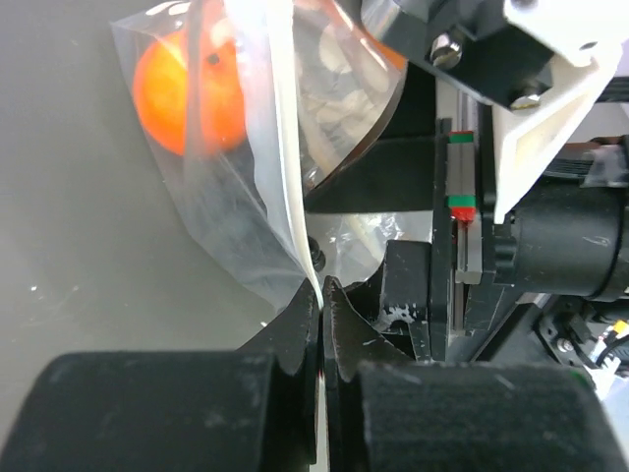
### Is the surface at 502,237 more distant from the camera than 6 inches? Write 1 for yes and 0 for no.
0

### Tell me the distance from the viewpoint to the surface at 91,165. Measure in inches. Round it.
Close to 10 inches.

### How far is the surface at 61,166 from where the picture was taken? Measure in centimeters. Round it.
The camera is 24 centimeters from the surface at 61,166.

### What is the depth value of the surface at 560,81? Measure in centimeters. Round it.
The depth is 8 centimeters.

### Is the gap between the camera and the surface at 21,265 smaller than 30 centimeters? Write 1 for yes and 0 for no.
1

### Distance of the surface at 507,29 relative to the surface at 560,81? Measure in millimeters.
18 millimeters or so.

